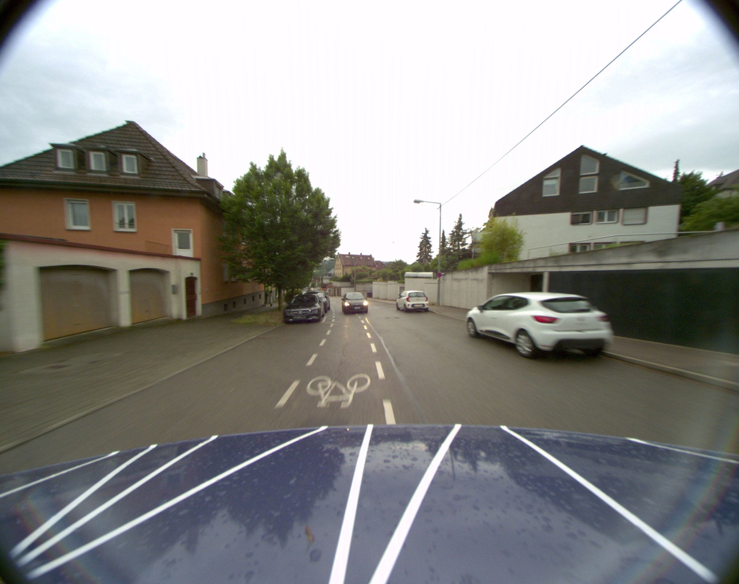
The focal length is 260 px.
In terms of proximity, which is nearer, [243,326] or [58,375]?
[58,375]

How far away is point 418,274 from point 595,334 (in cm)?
2847

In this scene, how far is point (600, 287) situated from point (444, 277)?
1306cm

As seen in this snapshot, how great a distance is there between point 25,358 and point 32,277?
197 centimetres

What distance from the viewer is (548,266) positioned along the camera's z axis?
1072 cm

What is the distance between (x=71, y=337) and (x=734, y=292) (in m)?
16.7

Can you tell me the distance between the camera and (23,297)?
6.35m

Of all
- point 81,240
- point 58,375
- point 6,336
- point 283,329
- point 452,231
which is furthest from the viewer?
point 452,231

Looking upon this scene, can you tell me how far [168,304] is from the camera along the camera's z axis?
11.8 meters

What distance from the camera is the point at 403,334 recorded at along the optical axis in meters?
9.91

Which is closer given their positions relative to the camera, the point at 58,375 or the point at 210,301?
the point at 58,375

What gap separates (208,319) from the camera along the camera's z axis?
47.4ft

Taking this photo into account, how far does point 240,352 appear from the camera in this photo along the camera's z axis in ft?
25.1

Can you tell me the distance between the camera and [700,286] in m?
6.03

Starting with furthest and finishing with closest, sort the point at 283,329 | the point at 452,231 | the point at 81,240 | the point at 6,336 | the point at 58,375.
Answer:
the point at 452,231
the point at 81,240
the point at 283,329
the point at 6,336
the point at 58,375

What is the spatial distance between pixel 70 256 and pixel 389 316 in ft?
44.6

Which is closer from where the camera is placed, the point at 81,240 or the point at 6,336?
the point at 6,336

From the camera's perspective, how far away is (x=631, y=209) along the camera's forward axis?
1998 centimetres

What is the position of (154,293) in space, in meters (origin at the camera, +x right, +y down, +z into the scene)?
(-9.33, -0.07, 11.16)

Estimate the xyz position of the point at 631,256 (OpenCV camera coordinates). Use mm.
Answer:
(7549, -1118, 7533)

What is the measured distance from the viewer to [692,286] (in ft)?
20.2

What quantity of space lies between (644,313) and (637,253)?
66.7 inches

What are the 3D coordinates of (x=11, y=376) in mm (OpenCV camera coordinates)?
(-7273, 1644, 5257)
